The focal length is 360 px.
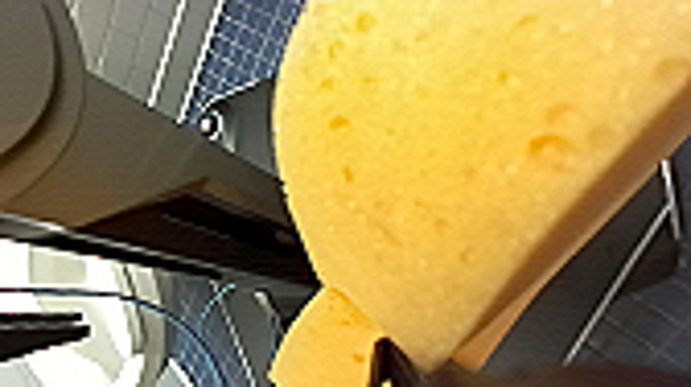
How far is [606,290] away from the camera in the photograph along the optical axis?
34.0 cm

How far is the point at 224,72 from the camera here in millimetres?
1004

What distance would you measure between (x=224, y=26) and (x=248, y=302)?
79.3 cm

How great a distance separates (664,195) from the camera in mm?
328

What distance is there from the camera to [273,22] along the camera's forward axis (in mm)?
903

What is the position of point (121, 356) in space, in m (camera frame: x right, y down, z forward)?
(-0.360, 0.267, 0.599)

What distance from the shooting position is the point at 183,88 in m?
1.076

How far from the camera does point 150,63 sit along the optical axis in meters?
0.973

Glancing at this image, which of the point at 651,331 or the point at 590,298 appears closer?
the point at 590,298

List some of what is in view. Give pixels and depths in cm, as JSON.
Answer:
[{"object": "blue-tiled floor", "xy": [248, 43], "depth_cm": 95.0}]

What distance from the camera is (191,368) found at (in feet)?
3.741

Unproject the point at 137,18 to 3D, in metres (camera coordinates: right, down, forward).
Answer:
(-0.497, -0.447, 0.895)

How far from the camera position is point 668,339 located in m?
0.570

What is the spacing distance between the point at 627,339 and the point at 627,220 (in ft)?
1.333

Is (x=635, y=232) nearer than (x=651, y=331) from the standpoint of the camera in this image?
Yes

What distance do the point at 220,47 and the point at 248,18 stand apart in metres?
0.125

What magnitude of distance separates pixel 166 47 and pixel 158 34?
3.9cm

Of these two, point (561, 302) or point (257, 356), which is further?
point (257, 356)
